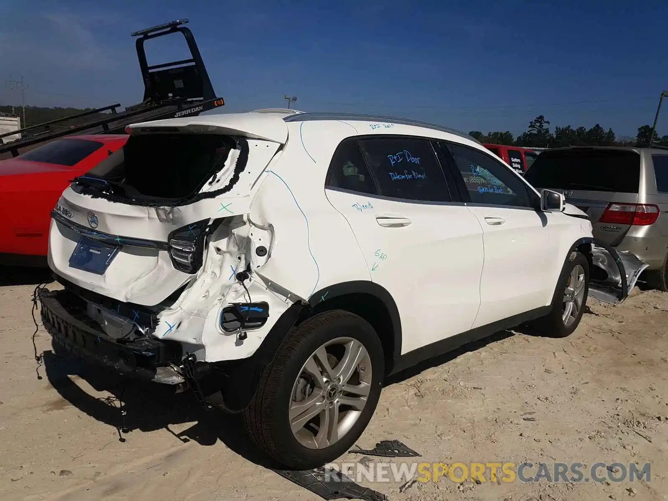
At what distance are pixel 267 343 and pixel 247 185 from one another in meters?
0.75

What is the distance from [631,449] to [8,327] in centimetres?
498

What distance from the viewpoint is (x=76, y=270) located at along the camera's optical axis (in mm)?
2953

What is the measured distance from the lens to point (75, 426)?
3.23m

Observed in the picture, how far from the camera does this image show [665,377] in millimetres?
4406

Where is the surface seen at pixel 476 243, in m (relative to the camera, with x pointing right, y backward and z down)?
(0.98, -3.65, -0.05)

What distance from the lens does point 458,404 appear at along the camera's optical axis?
3.75 meters

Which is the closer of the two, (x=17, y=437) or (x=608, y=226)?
(x=17, y=437)

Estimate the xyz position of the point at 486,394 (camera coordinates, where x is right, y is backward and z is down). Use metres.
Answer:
(1.13, -3.94, 1.07)

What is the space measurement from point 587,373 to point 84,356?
382 centimetres

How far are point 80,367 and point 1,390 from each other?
0.52 meters

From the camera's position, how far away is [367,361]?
3023 mm

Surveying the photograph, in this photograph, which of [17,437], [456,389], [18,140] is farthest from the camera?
[18,140]

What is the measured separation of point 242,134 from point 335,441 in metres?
1.73

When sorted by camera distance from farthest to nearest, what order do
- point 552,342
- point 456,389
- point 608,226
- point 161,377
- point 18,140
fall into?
point 18,140
point 608,226
point 552,342
point 456,389
point 161,377

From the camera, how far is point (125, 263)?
8.93 ft

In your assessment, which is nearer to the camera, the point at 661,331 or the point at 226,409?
the point at 226,409

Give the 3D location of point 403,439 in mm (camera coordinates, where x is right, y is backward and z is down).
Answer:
(431, -3271, 1161)

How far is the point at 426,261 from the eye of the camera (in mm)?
3250

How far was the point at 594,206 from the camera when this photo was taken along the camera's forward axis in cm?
621

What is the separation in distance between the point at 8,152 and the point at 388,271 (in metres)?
6.90

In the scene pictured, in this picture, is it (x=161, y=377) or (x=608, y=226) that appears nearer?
(x=161, y=377)

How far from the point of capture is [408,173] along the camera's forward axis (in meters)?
3.39
